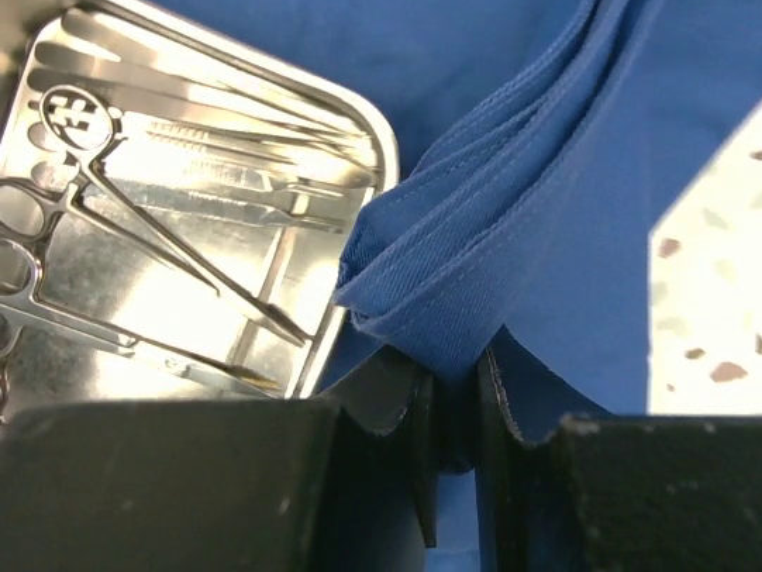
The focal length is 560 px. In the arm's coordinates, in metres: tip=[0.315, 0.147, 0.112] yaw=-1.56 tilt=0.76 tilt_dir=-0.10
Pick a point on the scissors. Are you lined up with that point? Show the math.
Scissors: pixel (73, 113)
Spot straight below the gripper: (434, 253)
Gap right in the picture ~ -0.144 m
Gap up in the picture ~ 0.060 m
Picture right, in the arm's axes = (cos(yaw), sin(yaw)) = (cos(-1.56), sin(-1.56)) = (0.011, -1.000)
Picture up, in the arm's axes = (-sin(yaw), cos(yaw)) = (1.000, 0.011)
Move = gap right * picture right + gap up * picture up = -0.144 * (0.011, -1.000) + 0.060 * (1.000, 0.011) = (0.058, 0.145) m
New position = tip + move = (0.315, 0.147) + (0.058, 0.145) = (0.373, 0.292) m
Distance to move = sqrt(0.058**2 + 0.145**2) = 0.156 m
Lined up (within 0.02 m)? 0.156 >= 0.02, so no
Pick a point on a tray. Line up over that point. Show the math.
Tray: pixel (273, 234)
Spot straight below the gripper: (434, 253)
Gap right in the picture ~ -0.070 m
Gap up in the picture ~ 0.010 m
Picture right, in the arm's axes = (cos(yaw), sin(yaw)) = (cos(-1.56), sin(-1.56)) = (0.011, -1.000)
Picture up, in the arm's axes = (-sin(yaw), cos(yaw)) = (1.000, 0.011)
Move = gap right * picture right + gap up * picture up = -0.070 * (0.011, -1.000) + 0.010 * (1.000, 0.011) = (0.009, 0.070) m
New position = tip + move = (0.315, 0.147) + (0.009, 0.070) = (0.324, 0.217) m
Distance to move = sqrt(0.009**2 + 0.070**2) = 0.071 m
Lined up before the move (within 0.02 m)? 0.071 >= 0.02, so no
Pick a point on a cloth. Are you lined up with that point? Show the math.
Cloth: pixel (662, 33)
Spot straight below the gripper: (434, 253)
Gap right in the picture ~ 0.097 m
Gap up in the picture ~ 0.097 m
Picture right, in the arm's axes = (cos(yaw), sin(yaw)) = (cos(-1.56), sin(-1.56)) = (0.011, -1.000)
Picture up, in the arm's axes = (-sin(yaw), cos(yaw)) = (1.000, 0.011)
Move = gap right * picture right + gap up * picture up = 0.097 * (0.011, -1.000) + 0.097 * (1.000, 0.011) = (0.098, -0.096) m
New position = tip + move = (0.315, 0.147) + (0.098, -0.096) = (0.413, 0.051) m
Distance to move = sqrt(0.098**2 + (-0.096)**2) = 0.137 m
Lined up (within 0.02 m)? 0.137 >= 0.02, so no
